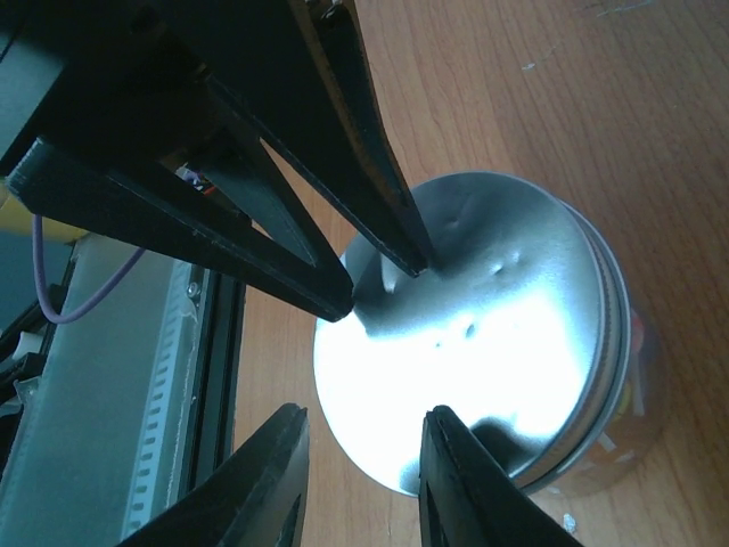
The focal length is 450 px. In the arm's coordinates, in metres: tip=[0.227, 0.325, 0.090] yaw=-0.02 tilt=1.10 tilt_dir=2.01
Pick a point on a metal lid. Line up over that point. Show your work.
Metal lid: pixel (494, 336)
Spot straight below the gripper: (409, 437)
Error right in the picture: about 0.024 m
Error up in the picture: about 0.019 m
Picture right, in the arm's axes = (cos(yaw), sin(yaw)) = (cos(-0.02), sin(-0.02)) = (1.000, -0.020)
Picture up, in the arm's axes = (-sin(yaw), cos(yaw)) = (0.020, 1.000)
Move = error right * picture right + error up * picture up = 0.024 * (1.000, -0.020) + 0.019 * (0.020, 1.000) = (0.024, 0.019) m
Target = tip + move = (0.227, 0.325) + (0.024, 0.019) = (0.251, 0.344) m
Length of the move = sqrt(0.024^2 + 0.019^2) = 0.031 m
Lined up before moving (within 0.02 m)? 0.031 >= 0.02, so no
